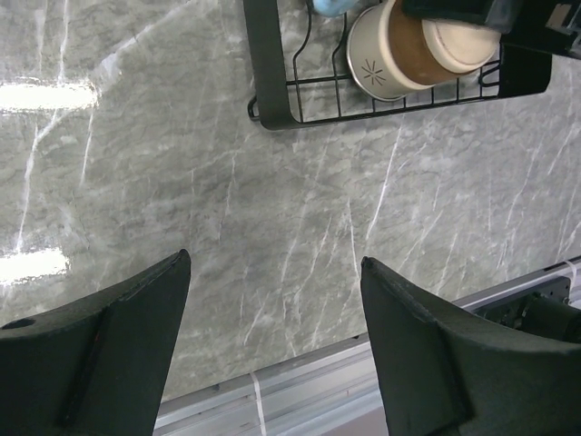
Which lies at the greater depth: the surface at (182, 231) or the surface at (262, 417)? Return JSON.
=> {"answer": "surface at (262, 417)"}
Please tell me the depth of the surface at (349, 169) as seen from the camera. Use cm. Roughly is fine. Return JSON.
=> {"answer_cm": 33}
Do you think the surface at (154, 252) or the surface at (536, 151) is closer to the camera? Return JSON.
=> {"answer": "surface at (154, 252)"}
